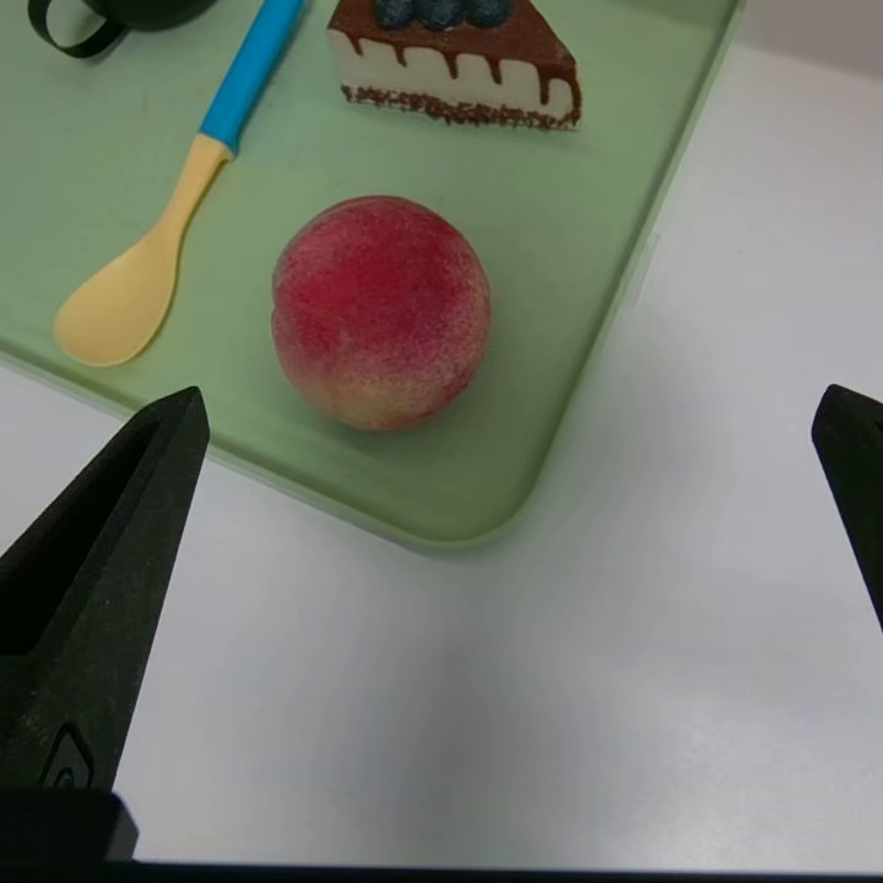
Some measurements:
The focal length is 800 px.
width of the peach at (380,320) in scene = 6.8 centimeters.
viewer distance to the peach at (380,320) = 23.2 centimeters.
